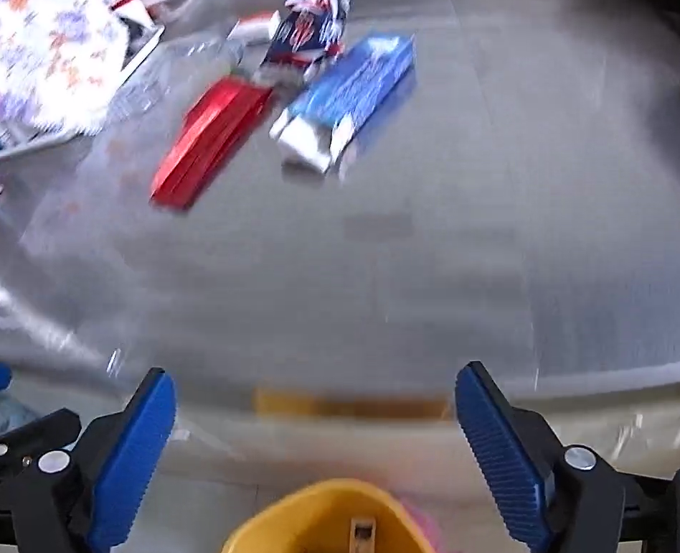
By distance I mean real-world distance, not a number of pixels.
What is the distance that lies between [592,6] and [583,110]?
24.0 cm

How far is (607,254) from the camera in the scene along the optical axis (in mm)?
208

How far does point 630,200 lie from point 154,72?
50.1 cm

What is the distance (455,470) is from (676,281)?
13.90 inches

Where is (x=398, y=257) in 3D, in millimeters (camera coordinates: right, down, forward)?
(31, -10, 235)

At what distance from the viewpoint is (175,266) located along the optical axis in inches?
10.34

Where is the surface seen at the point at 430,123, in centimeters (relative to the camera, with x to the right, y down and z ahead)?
(6.5, -10.7, 29.5)

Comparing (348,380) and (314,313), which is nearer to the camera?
(348,380)

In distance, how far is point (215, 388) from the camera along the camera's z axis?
0.687 ft

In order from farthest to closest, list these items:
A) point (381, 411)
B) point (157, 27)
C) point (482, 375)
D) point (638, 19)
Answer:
point (157, 27) → point (638, 19) → point (381, 411) → point (482, 375)

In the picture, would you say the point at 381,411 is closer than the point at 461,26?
Yes

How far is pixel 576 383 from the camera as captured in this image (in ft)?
0.575

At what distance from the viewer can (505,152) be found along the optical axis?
264 mm

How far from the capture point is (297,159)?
0.289 metres

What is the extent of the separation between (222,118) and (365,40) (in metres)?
0.136

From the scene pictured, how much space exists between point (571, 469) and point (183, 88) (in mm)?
454

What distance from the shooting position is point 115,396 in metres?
0.218

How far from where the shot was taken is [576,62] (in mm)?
315

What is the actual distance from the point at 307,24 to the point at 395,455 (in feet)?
1.339

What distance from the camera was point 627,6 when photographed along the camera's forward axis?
0.377 m

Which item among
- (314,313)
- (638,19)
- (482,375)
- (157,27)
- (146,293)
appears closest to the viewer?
(482,375)

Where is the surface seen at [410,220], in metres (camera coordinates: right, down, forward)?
(0.040, -0.032, 0.248)

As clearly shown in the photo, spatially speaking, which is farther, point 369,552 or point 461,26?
point 369,552
